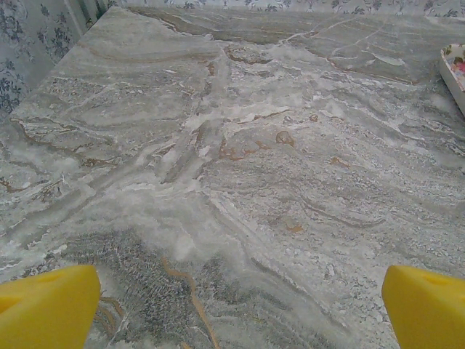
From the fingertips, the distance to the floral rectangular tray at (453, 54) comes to 29.9cm.
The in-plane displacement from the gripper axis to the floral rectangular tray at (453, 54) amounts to 19.7cm to the right and 5.9cm up.
